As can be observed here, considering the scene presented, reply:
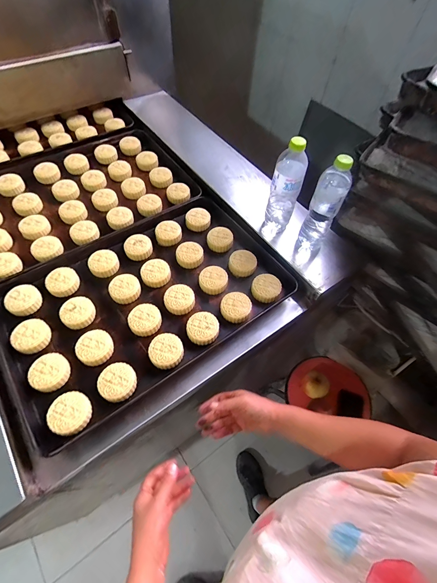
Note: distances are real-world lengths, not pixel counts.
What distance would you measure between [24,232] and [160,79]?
76.8cm

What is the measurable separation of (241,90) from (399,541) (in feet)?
6.011

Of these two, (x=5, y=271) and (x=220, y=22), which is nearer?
(x=5, y=271)

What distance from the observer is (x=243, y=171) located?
0.863 m

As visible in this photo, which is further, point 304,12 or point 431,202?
point 304,12

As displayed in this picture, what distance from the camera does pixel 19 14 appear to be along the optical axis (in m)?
0.741

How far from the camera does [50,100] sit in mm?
902

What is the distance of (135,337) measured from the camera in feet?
1.983

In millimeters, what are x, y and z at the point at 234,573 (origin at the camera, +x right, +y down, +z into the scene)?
(16, 281, 284)

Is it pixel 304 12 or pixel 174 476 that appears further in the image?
pixel 304 12

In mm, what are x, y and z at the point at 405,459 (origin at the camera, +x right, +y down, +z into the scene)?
(260, 235, 397)

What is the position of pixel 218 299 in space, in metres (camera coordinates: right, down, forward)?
(-0.001, 0.018, 0.671)

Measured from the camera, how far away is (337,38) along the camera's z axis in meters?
0.945

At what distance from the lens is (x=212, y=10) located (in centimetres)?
139.7

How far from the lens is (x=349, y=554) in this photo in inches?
9.49

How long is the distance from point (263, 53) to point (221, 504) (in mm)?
1978

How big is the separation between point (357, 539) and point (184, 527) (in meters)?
1.109

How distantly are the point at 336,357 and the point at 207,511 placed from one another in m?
0.793

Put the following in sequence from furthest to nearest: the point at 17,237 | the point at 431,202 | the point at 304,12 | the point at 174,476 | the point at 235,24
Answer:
the point at 235,24
the point at 304,12
the point at 17,237
the point at 431,202
the point at 174,476

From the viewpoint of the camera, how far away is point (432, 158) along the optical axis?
1.924 ft

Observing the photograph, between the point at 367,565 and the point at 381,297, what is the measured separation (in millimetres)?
778

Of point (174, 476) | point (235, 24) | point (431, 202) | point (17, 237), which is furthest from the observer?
point (235, 24)

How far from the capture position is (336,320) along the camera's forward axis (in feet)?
4.021
